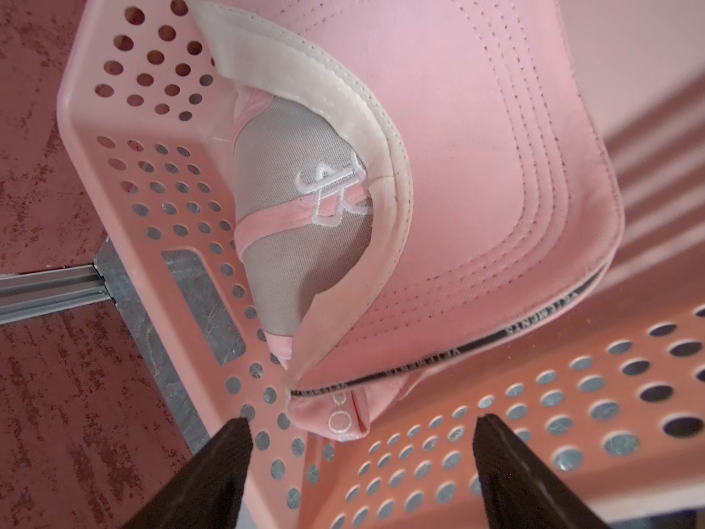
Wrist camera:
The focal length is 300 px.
distance from camera to the surface at x=274, y=25? (in cm)
13 cm
Distance of the surface at x=523, y=147 relative to the surface at x=246, y=126? (in cm)
15 cm
Range to the surface at x=246, y=126? (in cm)
18 cm
I'd like to know which is nearer the camera: the surface at x=314, y=236 or the surface at x=523, y=147.
the surface at x=523, y=147
How far into the scene is the surface at x=446, y=298, counting from the camera? (in cm)
11 cm
Please compute the straight-line distance between the surface at x=502, y=165 and the surface at x=314, y=236. (in cm)
10 cm
Along the viewing direction, how far away is the surface at x=502, y=165? (in cm)
13 cm
For this image, determine the depth of the surface at x=450, y=482. (in cm)
11 cm
